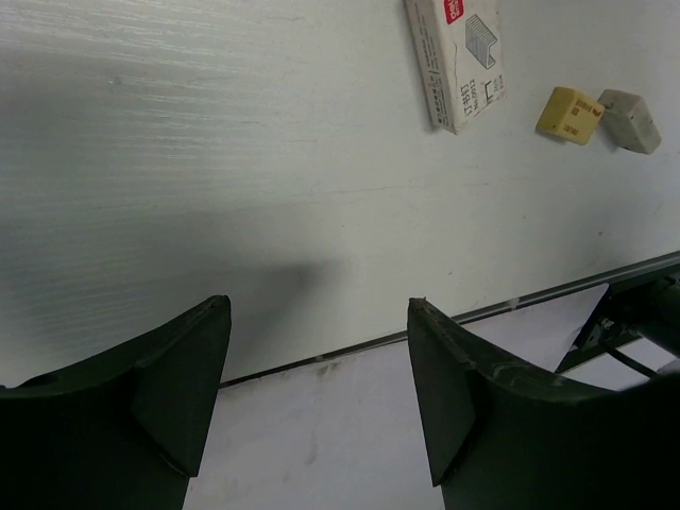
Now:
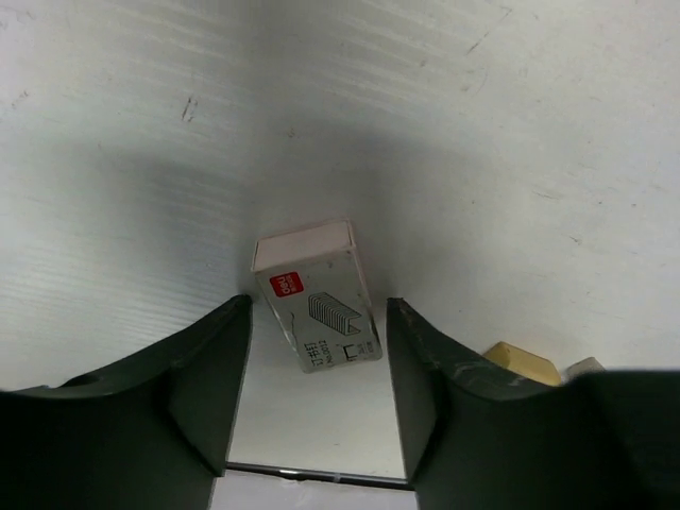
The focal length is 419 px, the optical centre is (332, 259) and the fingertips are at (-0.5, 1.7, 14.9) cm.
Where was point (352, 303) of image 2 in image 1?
[492, 24]
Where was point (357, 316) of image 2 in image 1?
[494, 41]
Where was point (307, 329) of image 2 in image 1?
[463, 66]
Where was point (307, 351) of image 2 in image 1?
[462, 96]
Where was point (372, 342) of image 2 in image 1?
[502, 75]
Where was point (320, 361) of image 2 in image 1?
[470, 109]
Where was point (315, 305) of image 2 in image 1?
[469, 32]
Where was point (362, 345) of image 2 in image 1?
[496, 81]
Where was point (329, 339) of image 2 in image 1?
[476, 77]
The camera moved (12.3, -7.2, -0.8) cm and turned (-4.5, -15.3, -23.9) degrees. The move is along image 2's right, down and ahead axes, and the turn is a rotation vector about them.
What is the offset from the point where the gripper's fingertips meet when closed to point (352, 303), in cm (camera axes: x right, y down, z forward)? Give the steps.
In image 1: (492, 24)
Lens distortion: small
With the camera's turn undone = (492, 24) rotated by (4.5, 15.3, 23.9) degrees = (766, 62)
Disparity in x = 766 − 352 = 414 px
Pixels from centre = 766 − 332 = 434 px
Depth = (focal length × move right − pixels from centre × move ahead) ÷ disparity = (419 × 12.3 − 434 × (-0.8)) ÷ 414 = (5153.7 − (-347.2)) ÷ 414 = 5500.9 ÷ 414 = 13.3 cm
Right of the camera = (x − centre x) × depth ÷ focal length = (352 − 332) × 13.3 ÷ 419 = 0.6 cm
Down from the camera = (y − centre y) × depth ÷ focal length = (303 − 259) × 13.3 ÷ 419 = 1.4 cm
From the fingertips = (right, down, depth) − fingertips = (0.6, 1.4, 13.3) − (-0.5, 1.7, 14.9) = (1.1, -0.3, -1.6) cm
Is that point where the fingertips would close? maybe
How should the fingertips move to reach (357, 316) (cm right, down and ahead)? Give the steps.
In image 1: (494, 41)
Lens distortion: small
With the camera's turn undone = (494, 41) rotated by (4.5, 15.3, 23.9) degrees = (758, 83)
Disparity in x = 758 − 357 = 401 px
Pixels from centre = 758 − 332 = 426 px
Depth = (focal length × move right − pixels from centre × move ahead) ÷ disparity = (419 × 12.3 − 426 × (-0.8)) ÷ 401 = (5153.7 − (-340.8)) ÷ 401 = 5494.5 ÷ 401 = 13.7 cm
Right of the camera = (x − centre x) × depth ÷ focal length = (357 − 332) × 13.7 ÷ 419 = 0.8 cm
Down from the camera = (y − centre y) × depth ÷ focal length = (316 − 259) × 13.7 ÷ 419 = 1.9 cm
From the fingertips = (right, down, depth) − fingertips = (0.8, 1.9, 13.7) − (-0.5, 1.7, 14.9) = (1.3, 0.2, -1.2) cm
Is that point where the fingertips would close? yes
